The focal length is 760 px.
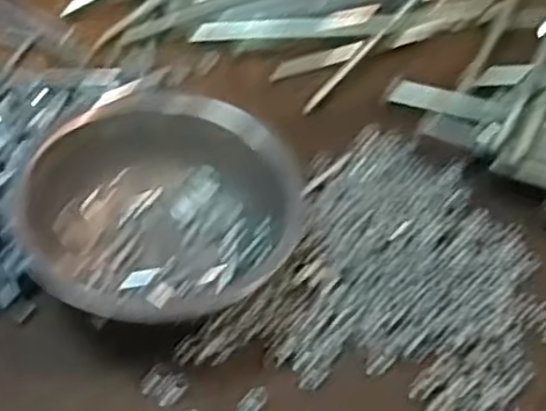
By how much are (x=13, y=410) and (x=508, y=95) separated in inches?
16.78

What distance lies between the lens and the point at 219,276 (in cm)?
48.6

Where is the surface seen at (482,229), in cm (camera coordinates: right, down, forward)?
(14.2, 1.7, 53.1)

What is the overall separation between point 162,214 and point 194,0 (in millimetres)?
260

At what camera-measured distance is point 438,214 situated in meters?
0.541

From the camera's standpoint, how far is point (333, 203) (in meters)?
0.545

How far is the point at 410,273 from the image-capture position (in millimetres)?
504

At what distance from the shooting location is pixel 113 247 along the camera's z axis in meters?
0.497

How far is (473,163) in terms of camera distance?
1.886 ft

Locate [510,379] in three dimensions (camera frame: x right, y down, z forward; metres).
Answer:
(0.140, 0.104, 0.457)

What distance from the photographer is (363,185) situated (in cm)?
55.8

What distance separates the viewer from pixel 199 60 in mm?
653

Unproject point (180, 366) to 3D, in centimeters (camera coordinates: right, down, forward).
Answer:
(-5.7, 9.8, 45.2)

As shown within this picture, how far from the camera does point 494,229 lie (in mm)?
532
